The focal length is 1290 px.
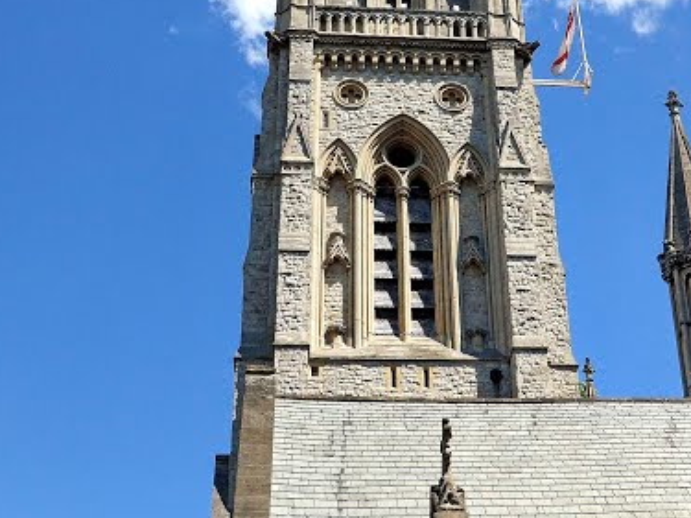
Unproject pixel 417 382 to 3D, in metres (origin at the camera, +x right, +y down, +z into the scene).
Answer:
(1.99, 3.30, 35.59)

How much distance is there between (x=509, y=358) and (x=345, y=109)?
372 inches

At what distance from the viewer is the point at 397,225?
3870 centimetres

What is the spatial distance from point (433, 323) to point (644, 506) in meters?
15.5

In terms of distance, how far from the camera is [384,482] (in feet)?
76.1

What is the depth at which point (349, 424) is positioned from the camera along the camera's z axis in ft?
81.1

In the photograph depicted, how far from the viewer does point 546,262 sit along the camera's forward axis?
121 ft

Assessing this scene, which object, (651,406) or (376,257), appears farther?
(376,257)

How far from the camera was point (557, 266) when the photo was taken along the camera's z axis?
36988mm

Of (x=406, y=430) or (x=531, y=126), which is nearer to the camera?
(x=406, y=430)

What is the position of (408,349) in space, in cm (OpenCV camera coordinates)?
(178, 246, 3636)

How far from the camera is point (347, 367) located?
3574cm

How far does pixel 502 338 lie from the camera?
119 feet

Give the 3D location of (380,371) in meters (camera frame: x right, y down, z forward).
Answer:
(0.99, 3.00, 35.64)

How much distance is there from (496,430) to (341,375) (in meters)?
11.4

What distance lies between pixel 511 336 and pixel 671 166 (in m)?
8.66

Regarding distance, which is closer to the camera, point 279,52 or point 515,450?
point 515,450

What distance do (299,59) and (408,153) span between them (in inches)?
173

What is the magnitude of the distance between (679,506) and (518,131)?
18.3 meters

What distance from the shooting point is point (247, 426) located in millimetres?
23651

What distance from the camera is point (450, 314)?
37.1m
